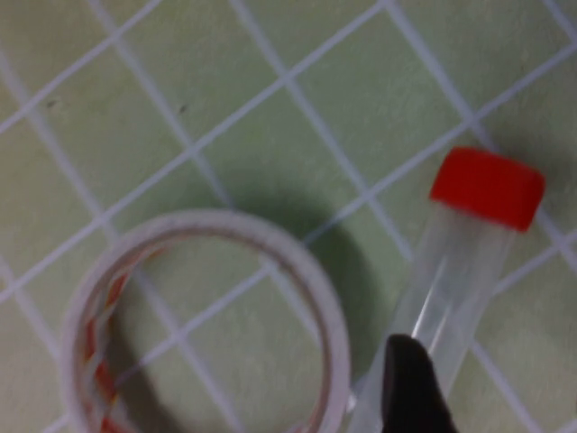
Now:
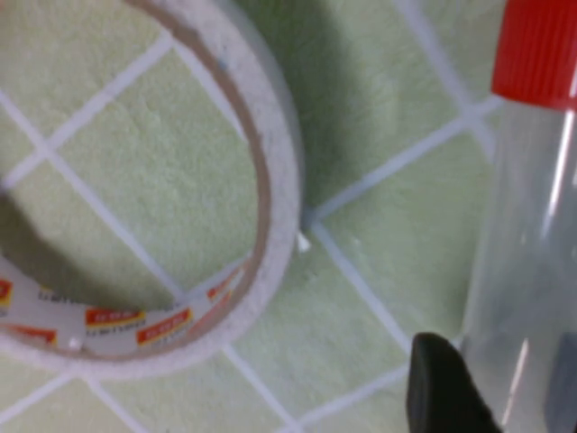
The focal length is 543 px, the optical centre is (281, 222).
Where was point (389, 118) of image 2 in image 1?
[403, 320]
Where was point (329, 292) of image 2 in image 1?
out of view
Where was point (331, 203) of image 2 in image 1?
[366, 380]
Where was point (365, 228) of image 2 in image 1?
hidden
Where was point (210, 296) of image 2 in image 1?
out of view
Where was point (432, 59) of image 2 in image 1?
[428, 284]
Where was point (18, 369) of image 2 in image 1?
out of view
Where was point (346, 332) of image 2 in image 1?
out of view
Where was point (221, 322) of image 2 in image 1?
out of view
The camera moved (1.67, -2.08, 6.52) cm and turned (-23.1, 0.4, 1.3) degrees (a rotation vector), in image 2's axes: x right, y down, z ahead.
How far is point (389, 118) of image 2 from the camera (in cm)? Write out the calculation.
In image 1: (403, 320)
Lens distortion: small
Corrected for the turn = (403, 320) rotated by (23.1, -0.4, -1.3) degrees = (400, 95)
Parallax in y = 95 - 118 = -23 px
Pixels from centre = 95 - 222 = -127 px
Depth = (focal length · move down - pixels from centre · move ahead) / parallax = (543 · (-2.08) - (-127) · 6.52) / (-23) = (-1129.44 - (-828.04)) / (-23) = -301.4 / (-23) = 13.1 cm
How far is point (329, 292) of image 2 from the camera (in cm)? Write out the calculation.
In image 1: out of view, so can't triangulate
Depth by eye ≈ 15.2 cm
